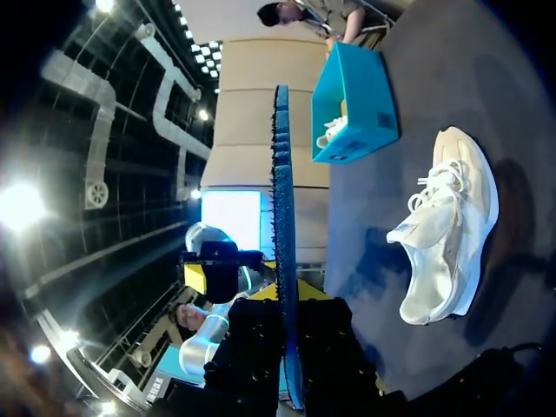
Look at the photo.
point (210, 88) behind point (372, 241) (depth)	4.77 m
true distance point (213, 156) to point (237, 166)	0.38 m
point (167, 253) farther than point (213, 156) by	3.61 m
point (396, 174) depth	0.38 m
